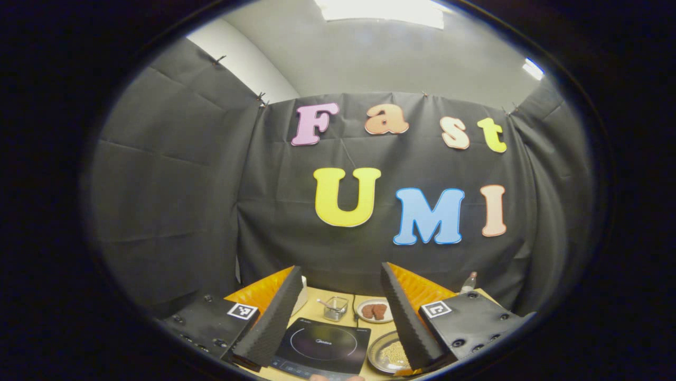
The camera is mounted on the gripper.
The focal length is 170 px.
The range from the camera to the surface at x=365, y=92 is 40.4 inches.
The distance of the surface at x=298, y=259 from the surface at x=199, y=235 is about 22.7 inches.
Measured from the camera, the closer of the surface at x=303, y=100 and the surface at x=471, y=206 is the surface at x=471, y=206.
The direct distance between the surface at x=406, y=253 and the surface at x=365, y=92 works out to 47.6 inches.
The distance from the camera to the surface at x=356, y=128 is 37.4 inches.
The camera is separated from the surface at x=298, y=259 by 33.4 inches.
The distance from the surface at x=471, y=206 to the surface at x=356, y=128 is 32.8 inches.
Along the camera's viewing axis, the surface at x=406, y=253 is 28.8 inches out.
